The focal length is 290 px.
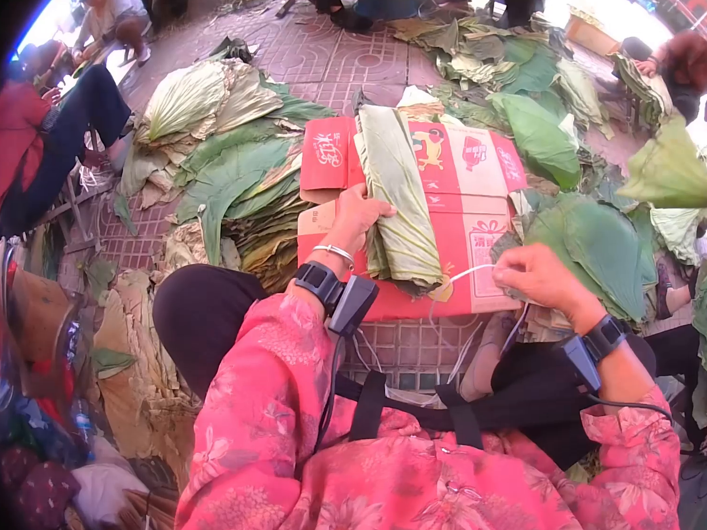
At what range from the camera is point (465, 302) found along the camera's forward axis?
466 mm

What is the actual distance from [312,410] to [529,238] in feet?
1.52

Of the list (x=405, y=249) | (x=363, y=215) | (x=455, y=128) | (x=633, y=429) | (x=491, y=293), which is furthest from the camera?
(x=455, y=128)

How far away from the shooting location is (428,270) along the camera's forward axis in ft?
1.37

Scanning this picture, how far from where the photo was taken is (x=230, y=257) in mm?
595

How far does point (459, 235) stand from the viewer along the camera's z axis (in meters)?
0.48

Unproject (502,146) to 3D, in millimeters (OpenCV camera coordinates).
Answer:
(320, -271, 548)

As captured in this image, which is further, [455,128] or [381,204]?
[455,128]

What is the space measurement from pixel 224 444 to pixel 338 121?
1.809 feet

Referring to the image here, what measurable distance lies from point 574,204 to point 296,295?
0.58m

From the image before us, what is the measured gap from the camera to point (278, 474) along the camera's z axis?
187mm

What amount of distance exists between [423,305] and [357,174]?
251 millimetres

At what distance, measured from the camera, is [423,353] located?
2.157ft

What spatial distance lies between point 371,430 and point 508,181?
0.52 metres

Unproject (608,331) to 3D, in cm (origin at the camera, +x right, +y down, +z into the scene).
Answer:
(26.4, 6.9, 21.3)

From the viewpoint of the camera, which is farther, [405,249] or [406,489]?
[405,249]

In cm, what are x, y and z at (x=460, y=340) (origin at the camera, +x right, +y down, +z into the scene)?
(25.7, 18.3, 65.6)

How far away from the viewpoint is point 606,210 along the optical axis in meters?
0.47

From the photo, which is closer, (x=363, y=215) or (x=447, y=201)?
(x=363, y=215)

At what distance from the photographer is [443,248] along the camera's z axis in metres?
0.48

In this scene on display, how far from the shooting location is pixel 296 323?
0.29 m

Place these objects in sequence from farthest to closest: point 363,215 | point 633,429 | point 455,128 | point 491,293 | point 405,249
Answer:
point 455,128 > point 491,293 > point 405,249 > point 363,215 > point 633,429

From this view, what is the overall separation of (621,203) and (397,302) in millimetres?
939
